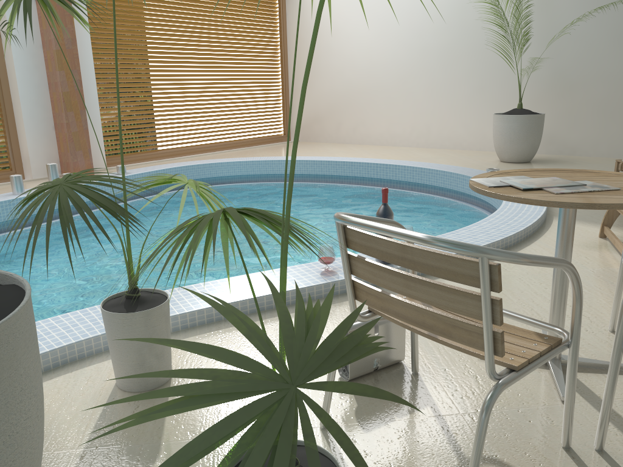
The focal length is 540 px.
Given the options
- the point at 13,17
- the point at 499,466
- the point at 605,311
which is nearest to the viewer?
the point at 499,466

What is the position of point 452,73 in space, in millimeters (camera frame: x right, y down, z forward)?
(2260, -2573, 8659)

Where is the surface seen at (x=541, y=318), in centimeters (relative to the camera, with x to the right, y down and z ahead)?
(108, 40, 253)

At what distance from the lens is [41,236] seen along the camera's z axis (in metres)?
5.23

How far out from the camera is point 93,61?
7301mm

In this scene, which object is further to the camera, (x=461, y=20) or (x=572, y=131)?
(x=461, y=20)

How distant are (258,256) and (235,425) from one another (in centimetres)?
77

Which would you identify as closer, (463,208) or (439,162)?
(463,208)

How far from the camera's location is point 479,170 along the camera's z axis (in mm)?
6267

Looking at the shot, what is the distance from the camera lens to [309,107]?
10.6 metres

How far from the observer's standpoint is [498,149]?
7347 mm

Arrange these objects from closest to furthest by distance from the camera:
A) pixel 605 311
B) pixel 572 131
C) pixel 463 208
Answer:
pixel 605 311 → pixel 463 208 → pixel 572 131

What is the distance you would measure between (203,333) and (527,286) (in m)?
1.74

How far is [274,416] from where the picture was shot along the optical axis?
2.13ft

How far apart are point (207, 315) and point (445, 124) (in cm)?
725

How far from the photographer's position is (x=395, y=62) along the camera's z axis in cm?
923

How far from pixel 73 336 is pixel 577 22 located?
770 centimetres

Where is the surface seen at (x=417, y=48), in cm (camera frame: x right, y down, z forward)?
(176, -307, 893)

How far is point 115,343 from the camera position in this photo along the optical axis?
1.95 m

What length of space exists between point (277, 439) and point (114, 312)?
1459mm

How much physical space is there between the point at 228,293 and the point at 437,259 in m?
1.57

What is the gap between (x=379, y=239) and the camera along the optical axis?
4.91 feet
